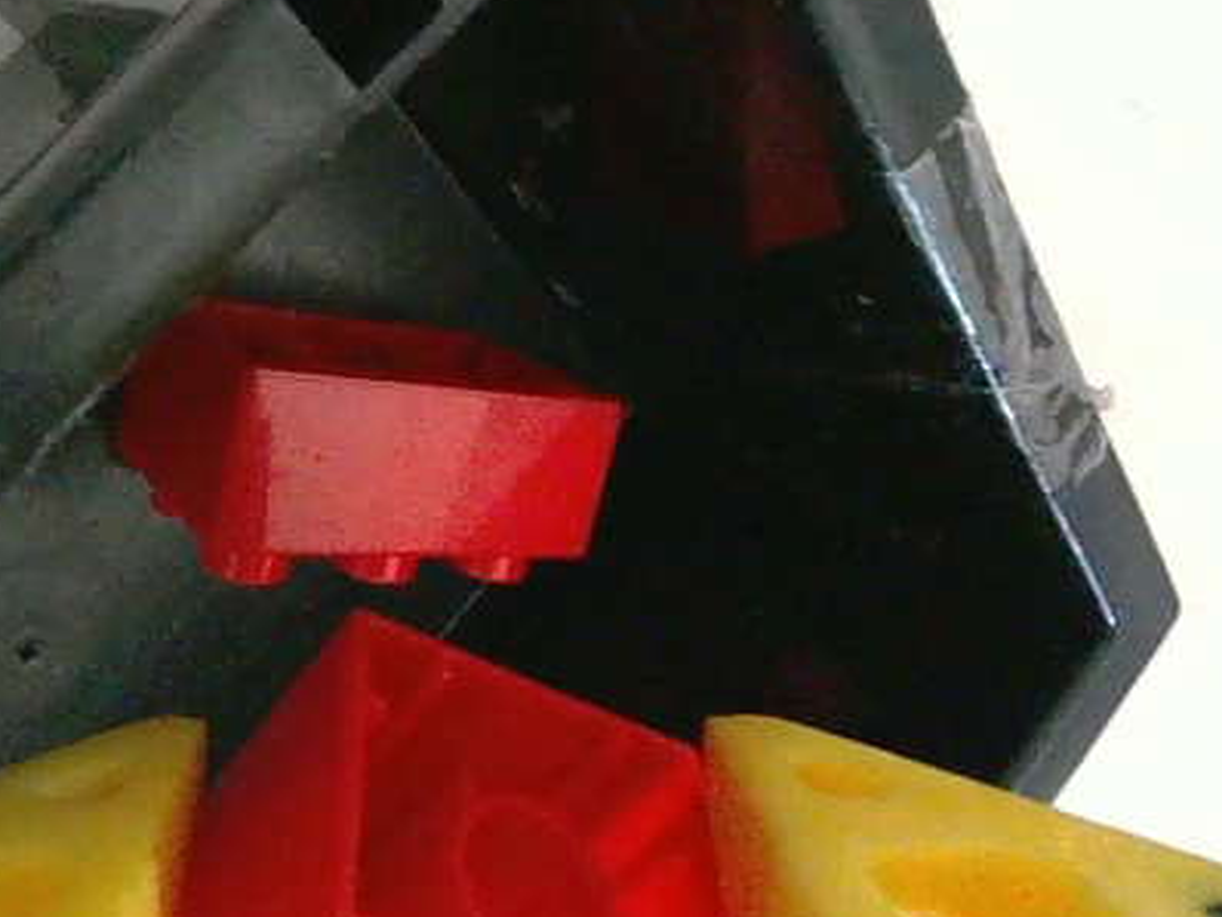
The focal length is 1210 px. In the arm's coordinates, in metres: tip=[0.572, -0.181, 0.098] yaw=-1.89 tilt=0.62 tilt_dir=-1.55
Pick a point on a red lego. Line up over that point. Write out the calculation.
Red lego: at (377, 444)
Going straight down, the gripper lands at: (460, 781)
Offset right in the image ≈ 0.010 m (as if seen from straight overhead; perspective puts the point's pixel left of the landing spot)
Offset up in the image ≈ 0.016 m
Image right, in the arm's axes = (cos(yaw), sin(yaw)) = (cos(-1.89), sin(-1.89)) = (-0.314, -0.949)
Image up, in the arm's axes = (-sin(yaw), cos(yaw)) = (0.949, -0.314)
Move = offset right × image right + offset up × image up = 0.010 × (-0.314, -0.949) + 0.016 × (0.949, -0.314) = (0.012, -0.015) m
Goal = tip + move = (0.572, -0.181) + (0.012, -0.015) = (0.584, -0.196) m
Length of the move = √(0.012² + (-0.015)²) = 0.019 m
Lined up already (within 0.02 m)? 0.019 < 0.02, so yes
